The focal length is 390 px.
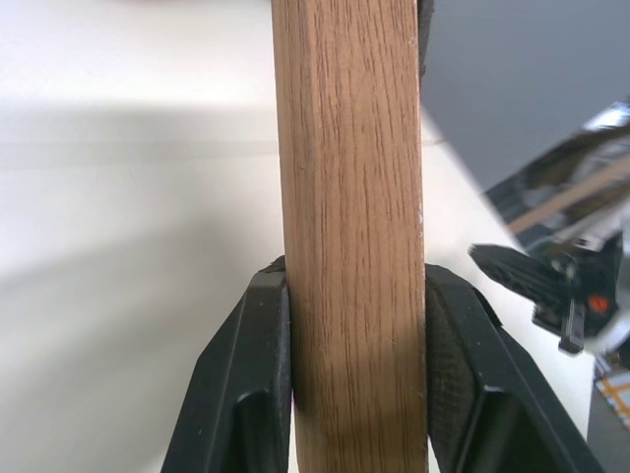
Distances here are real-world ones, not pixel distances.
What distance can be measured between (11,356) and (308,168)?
16.2 centimetres

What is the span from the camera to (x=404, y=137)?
0.248ft

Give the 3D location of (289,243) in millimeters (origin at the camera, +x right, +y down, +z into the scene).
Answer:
(-6, 1, 84)

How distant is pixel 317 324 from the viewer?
0.073m

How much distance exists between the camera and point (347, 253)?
0.238 feet

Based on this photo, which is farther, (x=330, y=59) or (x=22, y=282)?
(x=22, y=282)

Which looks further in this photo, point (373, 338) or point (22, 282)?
point (22, 282)

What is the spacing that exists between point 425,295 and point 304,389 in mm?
31

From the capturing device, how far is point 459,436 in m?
0.061

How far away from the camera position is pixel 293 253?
80mm

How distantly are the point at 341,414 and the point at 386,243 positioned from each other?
3.4cm

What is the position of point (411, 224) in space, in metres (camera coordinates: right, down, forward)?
(0.018, -0.003, 0.074)

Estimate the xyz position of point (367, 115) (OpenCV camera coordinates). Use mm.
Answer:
(10, -24, 75)

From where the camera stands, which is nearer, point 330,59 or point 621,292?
point 330,59

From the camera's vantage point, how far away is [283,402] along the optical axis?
0.064 m

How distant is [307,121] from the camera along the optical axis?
7.5 cm

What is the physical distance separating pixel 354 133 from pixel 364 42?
1.8 cm

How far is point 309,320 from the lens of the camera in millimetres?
74

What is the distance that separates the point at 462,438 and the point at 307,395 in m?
0.030

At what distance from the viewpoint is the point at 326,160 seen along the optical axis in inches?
2.90
